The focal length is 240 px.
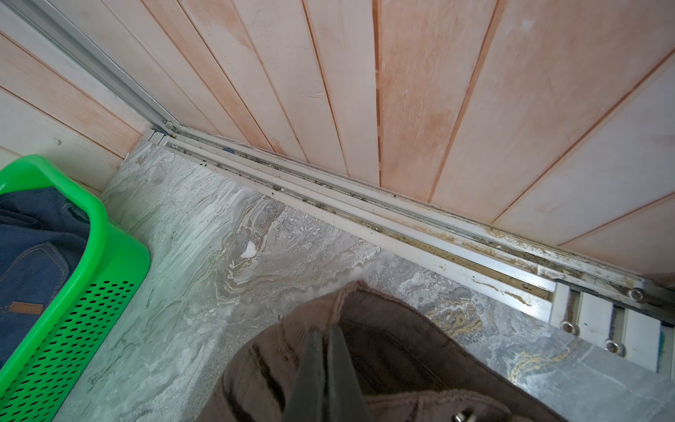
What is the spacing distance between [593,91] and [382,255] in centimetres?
18.3

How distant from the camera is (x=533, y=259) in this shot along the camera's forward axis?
0.26 metres

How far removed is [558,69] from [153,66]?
440 millimetres

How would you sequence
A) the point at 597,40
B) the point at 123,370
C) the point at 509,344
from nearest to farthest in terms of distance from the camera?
the point at 597,40 < the point at 509,344 < the point at 123,370

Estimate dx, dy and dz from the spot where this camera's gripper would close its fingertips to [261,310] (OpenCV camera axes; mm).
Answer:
(-66, 58, 168)

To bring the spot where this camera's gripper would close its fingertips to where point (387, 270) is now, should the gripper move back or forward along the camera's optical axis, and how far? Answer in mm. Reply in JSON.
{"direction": "forward", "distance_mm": 149}

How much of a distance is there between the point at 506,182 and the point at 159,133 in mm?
548

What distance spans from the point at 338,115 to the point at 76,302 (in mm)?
322

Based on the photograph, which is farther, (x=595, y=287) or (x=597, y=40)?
(x=595, y=287)

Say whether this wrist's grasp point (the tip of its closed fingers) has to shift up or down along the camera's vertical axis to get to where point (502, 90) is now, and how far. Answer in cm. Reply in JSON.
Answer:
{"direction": "up", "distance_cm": 12.0}

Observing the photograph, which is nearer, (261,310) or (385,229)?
(261,310)

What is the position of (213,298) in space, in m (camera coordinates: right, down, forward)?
(-0.128, 0.102, 0.282)

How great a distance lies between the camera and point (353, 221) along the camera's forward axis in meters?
0.30

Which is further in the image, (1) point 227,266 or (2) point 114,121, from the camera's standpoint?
(2) point 114,121

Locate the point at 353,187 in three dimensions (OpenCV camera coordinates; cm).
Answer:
(4.6, -2.5, 34.1)

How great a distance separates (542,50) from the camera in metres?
0.13

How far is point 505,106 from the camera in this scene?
15.9 cm

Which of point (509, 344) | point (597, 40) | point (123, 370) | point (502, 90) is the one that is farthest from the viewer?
point (123, 370)

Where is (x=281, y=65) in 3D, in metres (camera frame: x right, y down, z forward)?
(-0.038, -0.125, 0.224)

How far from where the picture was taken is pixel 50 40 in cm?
32.7

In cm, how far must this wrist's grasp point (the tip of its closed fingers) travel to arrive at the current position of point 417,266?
17.4

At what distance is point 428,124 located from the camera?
0.662ft

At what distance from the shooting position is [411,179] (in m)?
0.28

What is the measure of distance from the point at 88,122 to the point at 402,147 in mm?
503

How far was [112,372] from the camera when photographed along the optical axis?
28.2cm

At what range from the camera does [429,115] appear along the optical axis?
0.19 metres

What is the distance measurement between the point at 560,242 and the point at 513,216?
0.06 m
